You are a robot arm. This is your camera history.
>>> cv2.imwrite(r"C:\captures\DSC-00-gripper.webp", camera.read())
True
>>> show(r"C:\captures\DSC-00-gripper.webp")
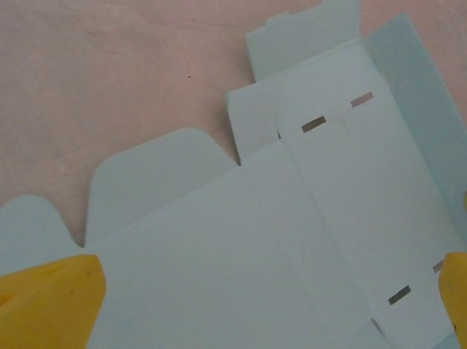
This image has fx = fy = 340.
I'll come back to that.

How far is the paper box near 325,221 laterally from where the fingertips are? Right by 1.7 in.
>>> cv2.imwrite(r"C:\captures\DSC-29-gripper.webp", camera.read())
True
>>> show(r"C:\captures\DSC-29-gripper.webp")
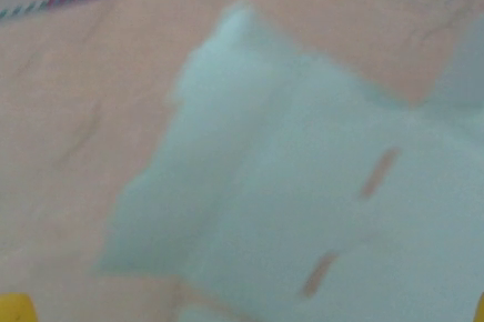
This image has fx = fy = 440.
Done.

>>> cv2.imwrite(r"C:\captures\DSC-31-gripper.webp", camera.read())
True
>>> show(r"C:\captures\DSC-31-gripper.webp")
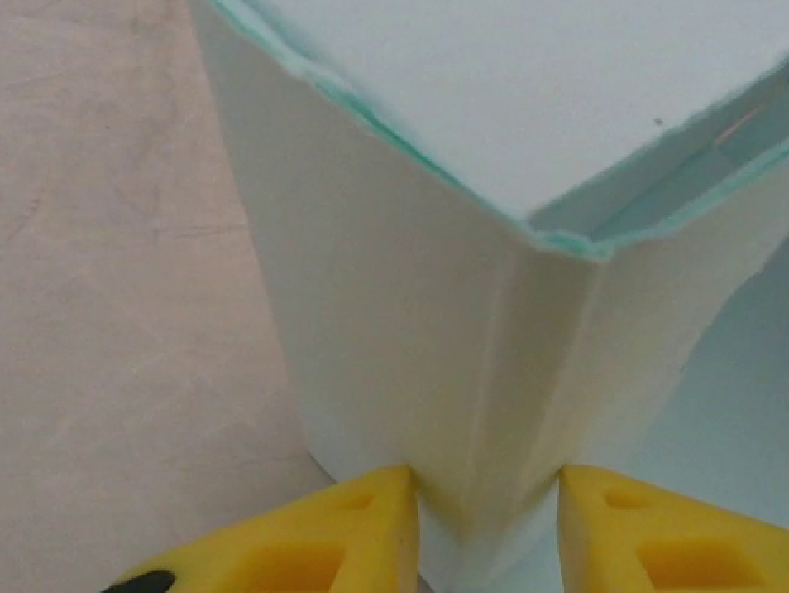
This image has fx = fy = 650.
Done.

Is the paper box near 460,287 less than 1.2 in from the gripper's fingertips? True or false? False.
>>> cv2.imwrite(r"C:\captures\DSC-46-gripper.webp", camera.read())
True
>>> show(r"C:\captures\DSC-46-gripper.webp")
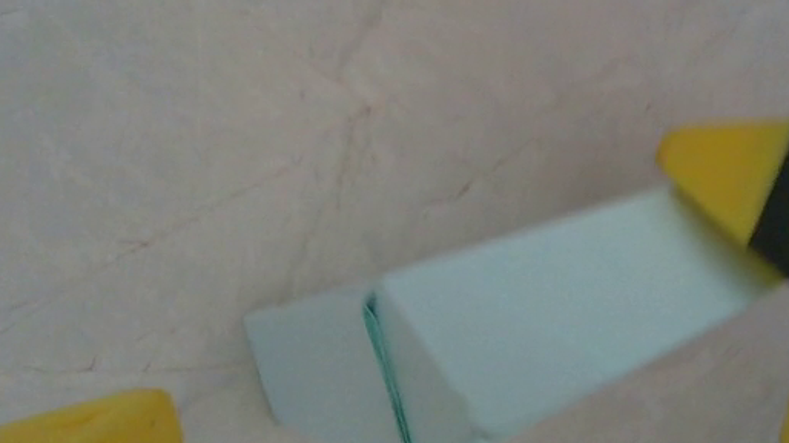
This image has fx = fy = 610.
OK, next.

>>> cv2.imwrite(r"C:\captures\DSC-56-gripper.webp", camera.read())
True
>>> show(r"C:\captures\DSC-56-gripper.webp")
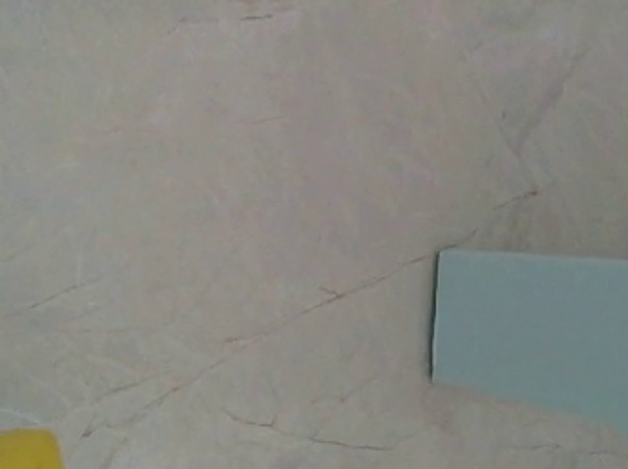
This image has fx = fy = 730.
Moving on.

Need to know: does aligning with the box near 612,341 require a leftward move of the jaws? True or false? False.
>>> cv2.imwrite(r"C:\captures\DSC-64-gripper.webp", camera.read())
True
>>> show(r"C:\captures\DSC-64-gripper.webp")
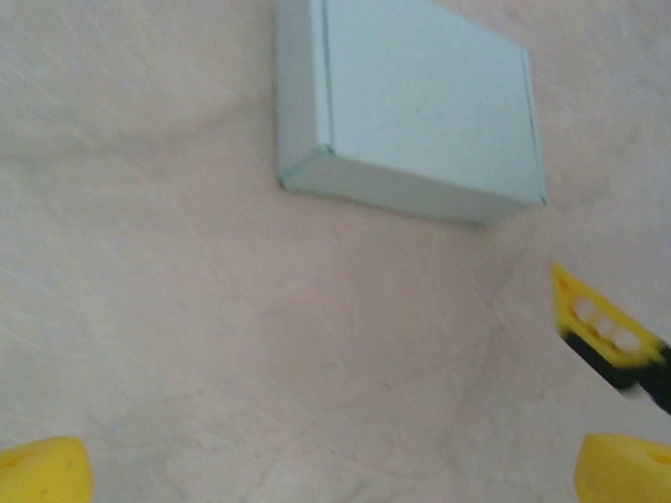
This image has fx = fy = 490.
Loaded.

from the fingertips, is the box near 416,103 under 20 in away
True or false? True.
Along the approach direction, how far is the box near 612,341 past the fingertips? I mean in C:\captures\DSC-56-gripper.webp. 3.2 in.
